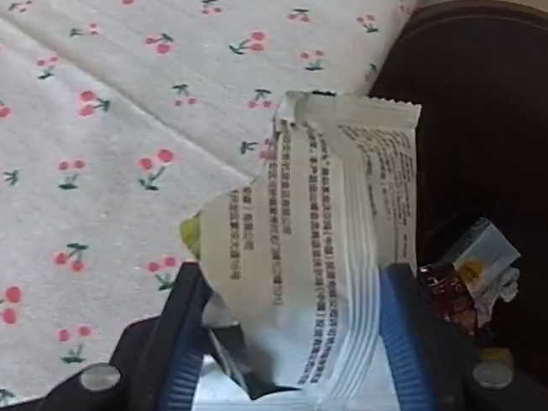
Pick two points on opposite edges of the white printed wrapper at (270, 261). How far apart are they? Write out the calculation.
Actual size ≈ 4.6 cm
Edges: (198, 261), (390, 263)
Size in pixels = √((390 - 198)² + (263 - 261)²) = 192 px
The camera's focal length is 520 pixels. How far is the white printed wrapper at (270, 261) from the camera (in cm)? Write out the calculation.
Depth = focal length · actual size / size in pixels = 520 · 4.6 / 192 = 12.5 cm
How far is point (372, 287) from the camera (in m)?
0.118
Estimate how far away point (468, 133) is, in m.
0.414
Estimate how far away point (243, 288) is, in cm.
11.5
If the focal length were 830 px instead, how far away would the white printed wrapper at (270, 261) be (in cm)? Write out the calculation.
Depth = focal length · actual size / size in pixels = 830 · 4.6 / 192 = 19.9 cm
